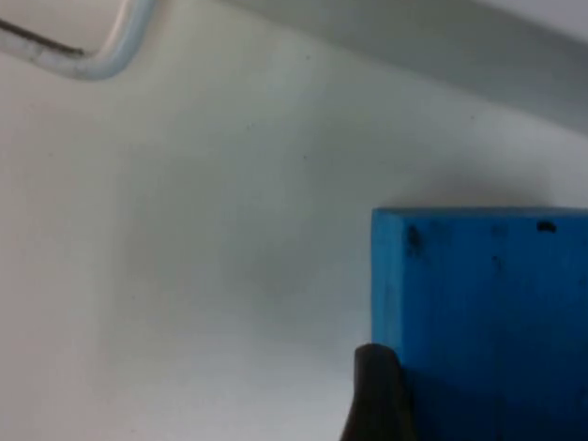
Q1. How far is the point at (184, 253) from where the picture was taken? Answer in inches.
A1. Somewhere near 6.0 in.

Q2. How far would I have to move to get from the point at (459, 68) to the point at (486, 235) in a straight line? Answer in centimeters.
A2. 6.4 cm or so.

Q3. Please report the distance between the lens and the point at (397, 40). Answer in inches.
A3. About 5.9 in.

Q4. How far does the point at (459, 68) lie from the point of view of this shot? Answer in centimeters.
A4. The depth is 14.9 cm.

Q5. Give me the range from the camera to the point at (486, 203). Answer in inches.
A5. 5.9 in or so.

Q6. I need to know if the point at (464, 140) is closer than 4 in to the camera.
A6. No

